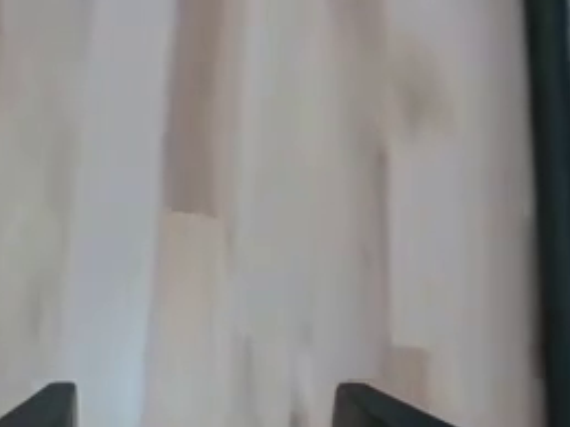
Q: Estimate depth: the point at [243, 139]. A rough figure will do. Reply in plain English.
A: 40cm.
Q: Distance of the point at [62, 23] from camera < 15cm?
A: no
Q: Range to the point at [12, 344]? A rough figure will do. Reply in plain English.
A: The point at [12, 344] sits about 31cm away.
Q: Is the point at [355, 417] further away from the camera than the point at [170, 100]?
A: no
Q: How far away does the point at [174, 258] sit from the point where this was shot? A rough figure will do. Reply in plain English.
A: About 36cm from the camera.
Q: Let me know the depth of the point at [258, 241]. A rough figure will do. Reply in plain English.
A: It's about 38cm away.
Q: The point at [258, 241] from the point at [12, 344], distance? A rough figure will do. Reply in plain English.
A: My estimate is 14cm.
